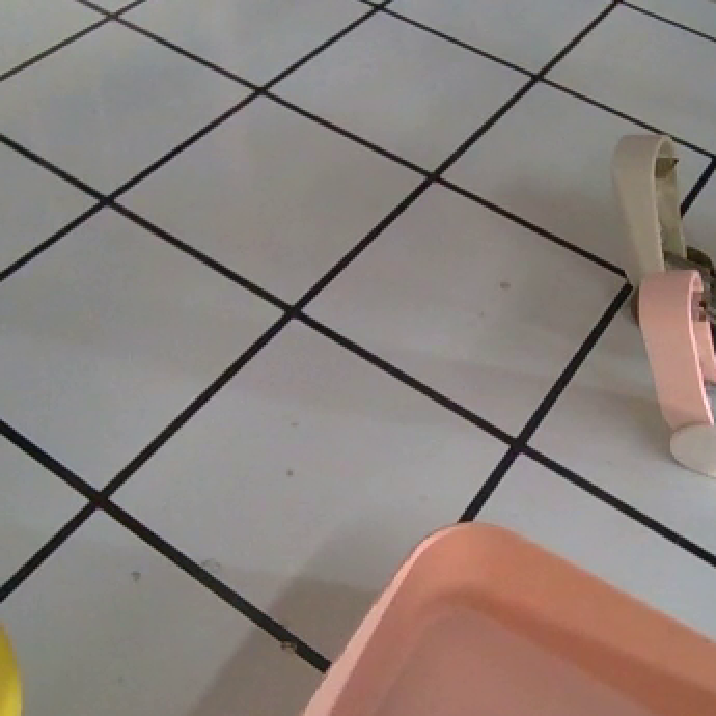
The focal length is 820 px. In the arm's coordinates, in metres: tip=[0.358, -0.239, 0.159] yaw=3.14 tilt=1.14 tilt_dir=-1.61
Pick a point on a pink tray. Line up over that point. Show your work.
Pink tray: at (509, 708)
Going straight down, the gripper lands: below the image
Gap right in the image ≈ 0.037 m
Gap up in the image ≈ 0.038 m
Image right, in the arm's axes = (cos(yaw), sin(yaw)) = (cos(3.14), sin(3.14)) = (-1.000, 0.002)
Image up, in the arm's axes = (-sin(yaw), cos(yaw)) = (-0.002, -1.000)
Move = gap right * image right + gap up * image up = 0.037 * (-1.000, 0.002) + 0.038 * (-0.002, -1.000) = (-0.037, -0.038) m
Target = tip + move = (0.358, -0.239) + (-0.037, -0.038) = (0.321, -0.277) m
Distance to move = sqrt((-0.037)^2 + (-0.038)^2) = 0.053 m
Lined up before the move (within 0.02 m)? 0.053 >= 0.02, so no
